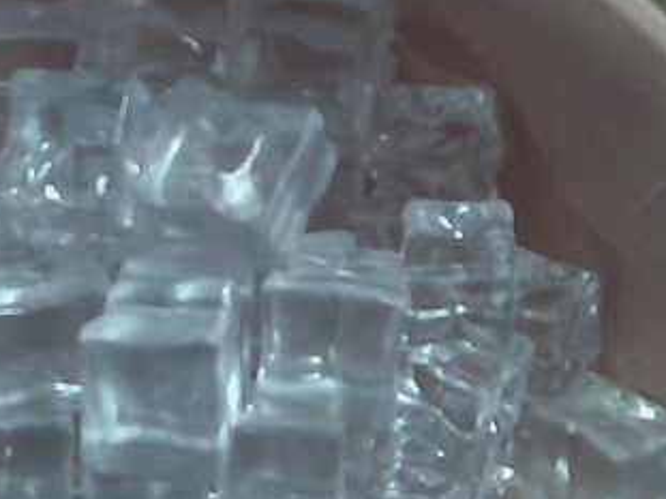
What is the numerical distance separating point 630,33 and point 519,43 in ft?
0.082

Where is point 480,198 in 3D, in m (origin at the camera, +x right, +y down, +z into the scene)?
(0.024, -0.009, 0.169)

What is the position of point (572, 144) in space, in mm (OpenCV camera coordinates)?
(38, -17, 162)

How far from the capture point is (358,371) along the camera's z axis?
0.167m

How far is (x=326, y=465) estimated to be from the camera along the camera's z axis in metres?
0.172

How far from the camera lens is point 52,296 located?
0.155m

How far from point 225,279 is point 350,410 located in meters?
0.032

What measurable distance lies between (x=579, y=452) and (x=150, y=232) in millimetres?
81

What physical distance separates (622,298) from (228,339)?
0.070 metres

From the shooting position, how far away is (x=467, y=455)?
0.176 m

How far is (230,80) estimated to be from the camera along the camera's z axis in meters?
0.152

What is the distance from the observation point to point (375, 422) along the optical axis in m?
0.171

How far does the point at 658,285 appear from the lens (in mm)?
167

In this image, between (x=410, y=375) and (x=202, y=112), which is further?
(x=410, y=375)

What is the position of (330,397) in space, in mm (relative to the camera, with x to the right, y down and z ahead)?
(-1, 24, 167)

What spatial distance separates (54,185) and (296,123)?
0.039 meters

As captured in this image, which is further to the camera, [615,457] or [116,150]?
[615,457]

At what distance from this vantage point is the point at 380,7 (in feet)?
0.505

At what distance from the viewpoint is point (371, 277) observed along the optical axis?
0.162 metres

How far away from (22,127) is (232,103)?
1.28 inches
